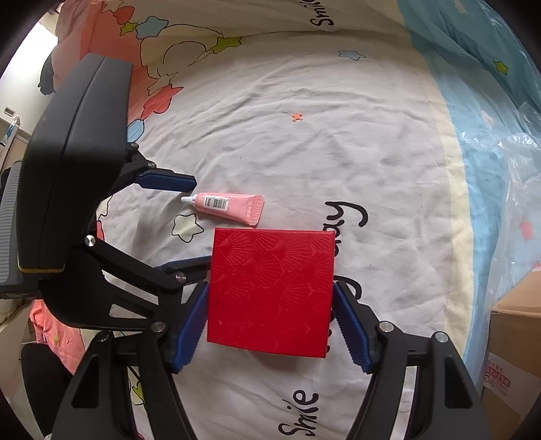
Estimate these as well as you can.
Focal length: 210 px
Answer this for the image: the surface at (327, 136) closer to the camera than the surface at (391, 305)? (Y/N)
N

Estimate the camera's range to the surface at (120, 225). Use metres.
That's 0.206 meters.

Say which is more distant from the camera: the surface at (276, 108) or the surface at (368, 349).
Looks like the surface at (276, 108).

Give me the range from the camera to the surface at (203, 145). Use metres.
Depth: 0.194 meters.

